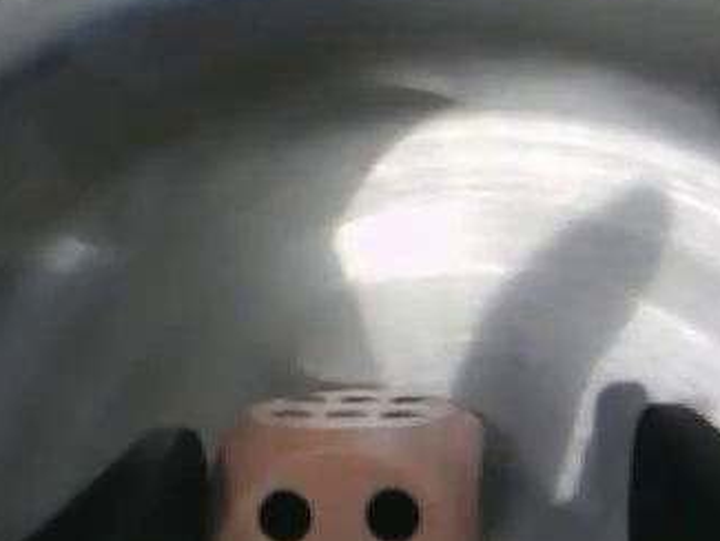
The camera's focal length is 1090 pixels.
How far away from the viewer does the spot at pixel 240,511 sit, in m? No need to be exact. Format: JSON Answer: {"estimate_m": 0.11}
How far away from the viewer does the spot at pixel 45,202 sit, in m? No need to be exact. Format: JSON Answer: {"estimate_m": 0.13}
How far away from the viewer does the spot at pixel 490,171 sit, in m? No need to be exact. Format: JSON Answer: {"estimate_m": 0.14}
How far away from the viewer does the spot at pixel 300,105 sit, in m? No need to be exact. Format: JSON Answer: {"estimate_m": 0.13}
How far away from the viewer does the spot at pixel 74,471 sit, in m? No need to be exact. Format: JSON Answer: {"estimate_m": 0.14}
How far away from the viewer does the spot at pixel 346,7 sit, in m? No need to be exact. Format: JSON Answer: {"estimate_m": 0.11}
